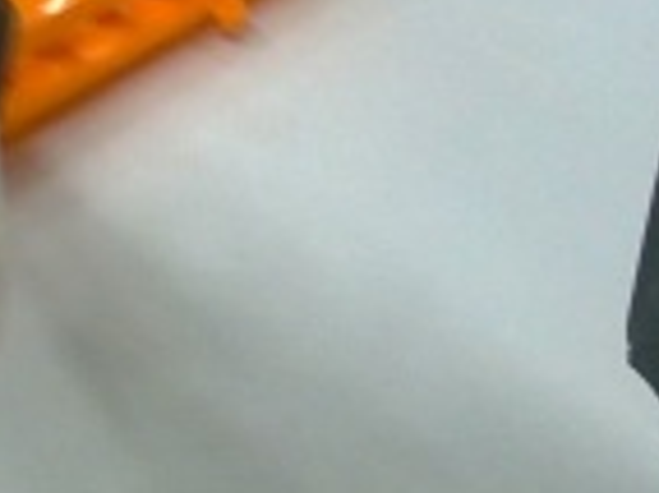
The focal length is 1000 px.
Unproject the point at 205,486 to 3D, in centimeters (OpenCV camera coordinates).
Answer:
(-3.0, 5.5, 23.8)

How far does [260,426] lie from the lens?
0.248 m

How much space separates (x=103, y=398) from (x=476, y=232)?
110mm

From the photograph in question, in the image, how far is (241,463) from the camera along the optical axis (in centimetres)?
24.2

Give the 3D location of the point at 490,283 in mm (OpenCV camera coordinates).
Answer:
(40, 9, 274)

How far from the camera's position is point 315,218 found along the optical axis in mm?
289

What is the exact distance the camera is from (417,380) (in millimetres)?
256

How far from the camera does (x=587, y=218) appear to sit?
0.946 ft

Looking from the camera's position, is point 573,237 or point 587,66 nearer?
point 573,237

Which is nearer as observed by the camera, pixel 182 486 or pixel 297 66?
pixel 182 486

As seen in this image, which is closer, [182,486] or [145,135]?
[182,486]

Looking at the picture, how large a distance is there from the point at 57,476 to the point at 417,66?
0.172m

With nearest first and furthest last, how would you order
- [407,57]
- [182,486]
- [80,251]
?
1. [182,486]
2. [80,251]
3. [407,57]

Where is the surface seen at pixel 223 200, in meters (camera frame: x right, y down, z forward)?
(-0.031, -0.014, 0.293)

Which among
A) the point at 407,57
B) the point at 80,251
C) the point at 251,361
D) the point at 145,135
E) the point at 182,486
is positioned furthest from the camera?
the point at 407,57

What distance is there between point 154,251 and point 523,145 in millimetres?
112

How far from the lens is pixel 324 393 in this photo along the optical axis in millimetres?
254

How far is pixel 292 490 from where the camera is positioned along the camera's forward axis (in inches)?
9.35

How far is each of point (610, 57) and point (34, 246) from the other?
0.618ft

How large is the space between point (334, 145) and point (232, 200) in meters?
0.037

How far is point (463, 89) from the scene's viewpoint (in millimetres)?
321

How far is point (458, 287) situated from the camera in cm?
27.3

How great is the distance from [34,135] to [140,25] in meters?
0.050
